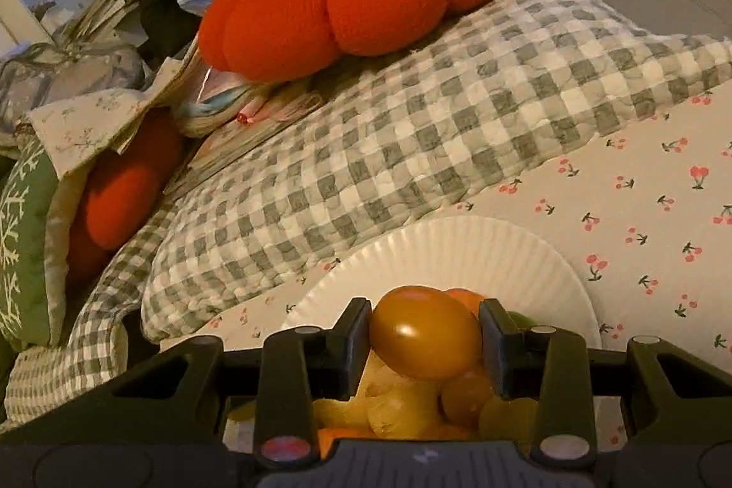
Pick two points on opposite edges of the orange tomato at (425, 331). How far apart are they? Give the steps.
Actual span ≈ 2.7 cm
Edge pixels: (421, 379), (430, 288)
Apparent span = √((430 - 421)² + (379 - 288)²) = 91 px
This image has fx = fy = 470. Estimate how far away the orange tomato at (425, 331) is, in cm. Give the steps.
Depth = focal length × actual span / apparent span = 470 × 2.7 / 91 = 13.9 cm
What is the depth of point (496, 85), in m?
0.33
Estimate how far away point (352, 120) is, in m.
0.39
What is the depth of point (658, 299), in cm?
21.5
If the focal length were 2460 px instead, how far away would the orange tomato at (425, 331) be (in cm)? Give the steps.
Depth = focal length × actual span / apparent span = 2460 × 2.7 / 91 = 73.0 cm
